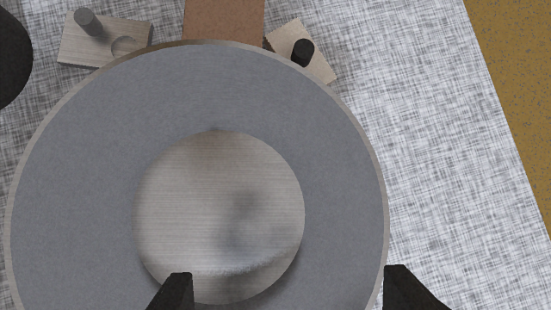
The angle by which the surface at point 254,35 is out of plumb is 90 degrees.
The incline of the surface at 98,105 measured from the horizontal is 86 degrees.
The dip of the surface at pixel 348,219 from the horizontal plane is 77 degrees.
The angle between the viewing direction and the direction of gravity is 9 degrees.
